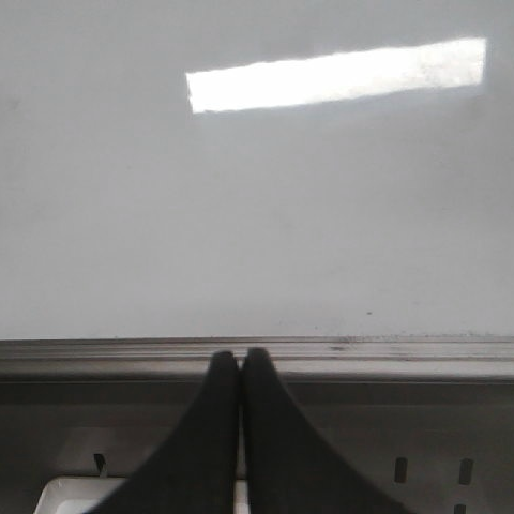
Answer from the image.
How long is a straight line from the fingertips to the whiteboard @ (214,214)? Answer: 162 mm
